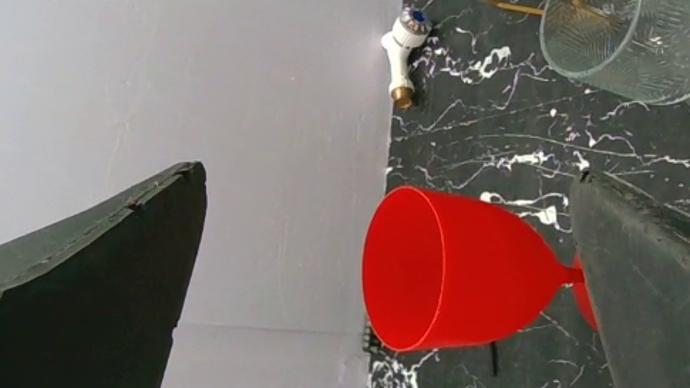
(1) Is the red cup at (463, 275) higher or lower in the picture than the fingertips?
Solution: In the picture, the red cup at (463, 275) appears lower than the fingertips.
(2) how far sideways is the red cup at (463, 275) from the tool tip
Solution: 3.4 cm to the right, roughly.
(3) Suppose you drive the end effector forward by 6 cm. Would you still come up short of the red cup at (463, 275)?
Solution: No
